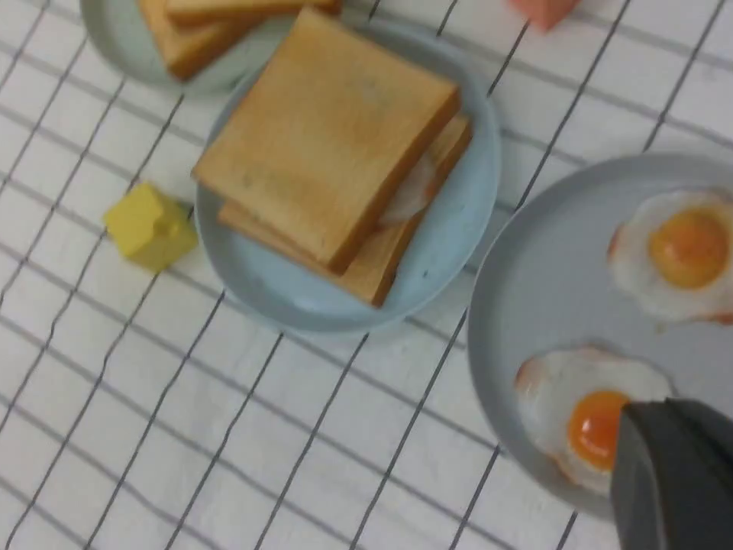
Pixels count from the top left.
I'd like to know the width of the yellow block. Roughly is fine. From the image, the width of the yellow block is estimated at 5cm.
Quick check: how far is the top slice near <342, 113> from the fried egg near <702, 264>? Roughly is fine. The distance separating the top slice near <342, 113> and the fried egg near <702, 264> is roughly 21cm.
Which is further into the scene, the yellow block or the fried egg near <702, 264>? From the camera's viewpoint, the farther of the yellow block and the fried egg near <702, 264> is the yellow block.
